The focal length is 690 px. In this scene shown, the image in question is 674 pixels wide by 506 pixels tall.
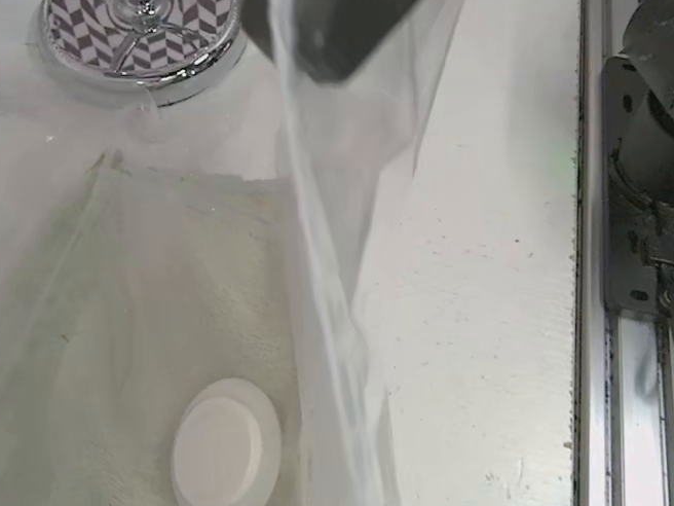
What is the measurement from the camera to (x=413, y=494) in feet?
1.17

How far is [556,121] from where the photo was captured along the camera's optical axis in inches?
18.32

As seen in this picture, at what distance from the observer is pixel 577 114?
1.540 feet

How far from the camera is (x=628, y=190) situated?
41.9cm

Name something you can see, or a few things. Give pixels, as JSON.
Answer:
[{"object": "chrome wire stand", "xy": [138, 23]}, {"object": "round white valve cap", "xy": [225, 457]}]

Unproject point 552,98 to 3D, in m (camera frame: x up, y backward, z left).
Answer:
(0.103, -0.473, -0.150)

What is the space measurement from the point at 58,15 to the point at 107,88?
7.1 centimetres

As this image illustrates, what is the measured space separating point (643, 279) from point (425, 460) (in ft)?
0.53

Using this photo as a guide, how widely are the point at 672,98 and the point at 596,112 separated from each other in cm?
11.1

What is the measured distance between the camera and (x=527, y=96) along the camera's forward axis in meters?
0.47

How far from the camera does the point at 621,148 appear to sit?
419mm

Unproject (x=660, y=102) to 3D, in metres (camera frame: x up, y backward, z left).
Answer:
(0.080, -0.377, -0.178)

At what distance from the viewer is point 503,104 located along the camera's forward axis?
0.47 metres

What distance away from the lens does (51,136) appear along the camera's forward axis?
429mm
